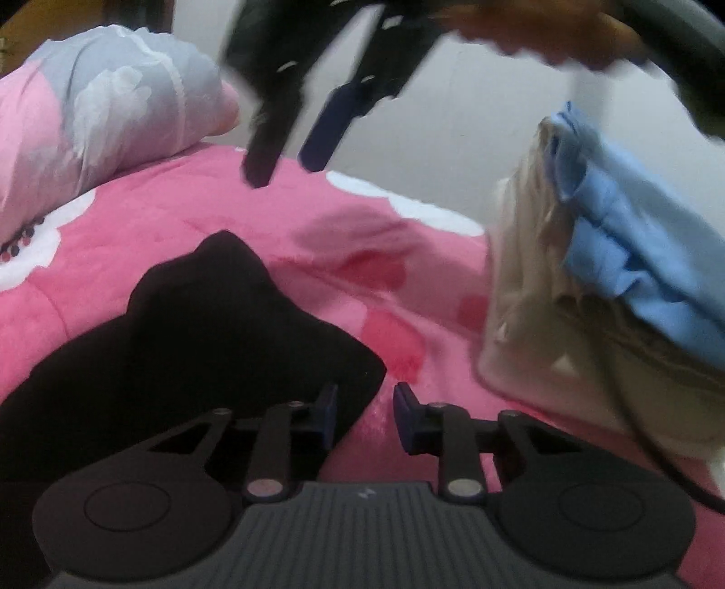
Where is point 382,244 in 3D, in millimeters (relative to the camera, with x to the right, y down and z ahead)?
(16, -50, 260)

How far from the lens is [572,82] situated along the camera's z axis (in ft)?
2.182

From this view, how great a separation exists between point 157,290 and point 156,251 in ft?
0.191

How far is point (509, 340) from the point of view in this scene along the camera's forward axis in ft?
0.518

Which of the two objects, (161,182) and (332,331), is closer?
(332,331)

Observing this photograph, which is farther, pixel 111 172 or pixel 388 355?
pixel 111 172

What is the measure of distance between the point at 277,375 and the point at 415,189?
3.265 feet

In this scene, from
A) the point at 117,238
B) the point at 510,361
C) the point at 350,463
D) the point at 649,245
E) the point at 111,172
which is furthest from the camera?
the point at 111,172

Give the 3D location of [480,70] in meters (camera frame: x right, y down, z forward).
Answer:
(0.326, -0.656, 0.717)

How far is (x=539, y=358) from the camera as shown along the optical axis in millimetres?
152

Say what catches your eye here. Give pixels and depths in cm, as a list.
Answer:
- black cloth garment (199, 335): 16.9 cm
- bedspread (283, 200): 29.1 cm
- light blue cloth (635, 236): 9.0 cm

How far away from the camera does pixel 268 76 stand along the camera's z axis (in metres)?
0.114

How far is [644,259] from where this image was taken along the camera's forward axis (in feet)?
0.298

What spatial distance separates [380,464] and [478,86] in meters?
0.973

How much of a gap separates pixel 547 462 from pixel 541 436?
0.056 ft

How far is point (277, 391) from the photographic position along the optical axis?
0.157 meters

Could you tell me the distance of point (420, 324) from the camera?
0.213 meters

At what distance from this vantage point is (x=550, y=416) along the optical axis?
0.169m
